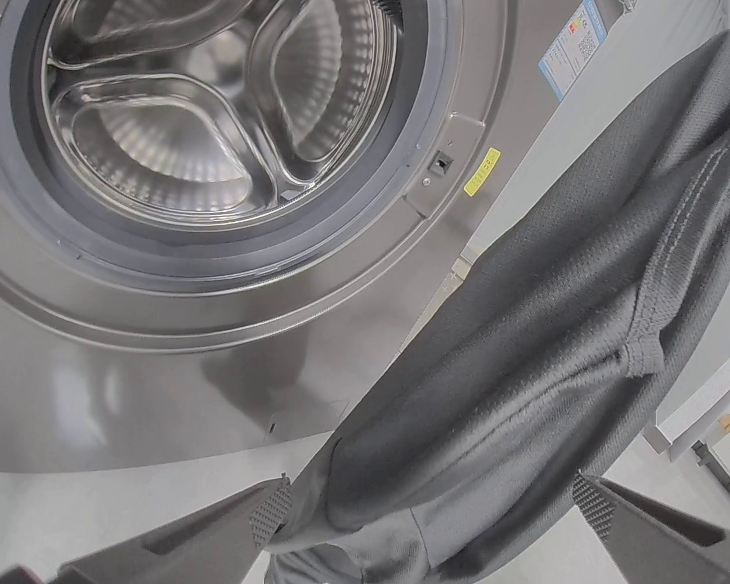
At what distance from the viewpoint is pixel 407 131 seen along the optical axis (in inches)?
9.31

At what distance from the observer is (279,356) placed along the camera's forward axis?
1.079 ft

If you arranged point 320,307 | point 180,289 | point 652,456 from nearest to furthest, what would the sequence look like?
1. point 180,289
2. point 320,307
3. point 652,456

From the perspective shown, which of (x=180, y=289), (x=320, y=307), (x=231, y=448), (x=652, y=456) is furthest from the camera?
(x=652, y=456)

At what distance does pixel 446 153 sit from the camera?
0.27 m

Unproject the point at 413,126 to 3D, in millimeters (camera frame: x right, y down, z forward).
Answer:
(35, -139, 235)

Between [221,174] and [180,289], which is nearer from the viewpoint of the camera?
[180,289]

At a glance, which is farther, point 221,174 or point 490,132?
point 221,174

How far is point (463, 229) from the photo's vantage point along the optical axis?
331 mm

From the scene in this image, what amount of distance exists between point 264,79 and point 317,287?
33.3cm

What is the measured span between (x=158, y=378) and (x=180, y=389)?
29mm

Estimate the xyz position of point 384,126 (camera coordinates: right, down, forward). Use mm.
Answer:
(13, -152, 263)

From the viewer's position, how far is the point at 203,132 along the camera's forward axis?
41.2 centimetres

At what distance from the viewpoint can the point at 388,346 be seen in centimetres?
41.7

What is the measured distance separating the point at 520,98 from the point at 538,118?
0.04 m

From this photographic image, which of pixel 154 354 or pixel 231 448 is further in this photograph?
pixel 231 448

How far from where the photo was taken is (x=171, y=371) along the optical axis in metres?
0.27

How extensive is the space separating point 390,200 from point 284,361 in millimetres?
208

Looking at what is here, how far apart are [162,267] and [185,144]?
29.4 centimetres

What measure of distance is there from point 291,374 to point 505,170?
34.1 centimetres

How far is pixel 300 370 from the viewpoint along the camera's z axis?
36.0cm

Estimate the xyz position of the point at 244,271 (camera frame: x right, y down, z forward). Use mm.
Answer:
(-102, -18, 254)

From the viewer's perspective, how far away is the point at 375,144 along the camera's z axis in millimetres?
270
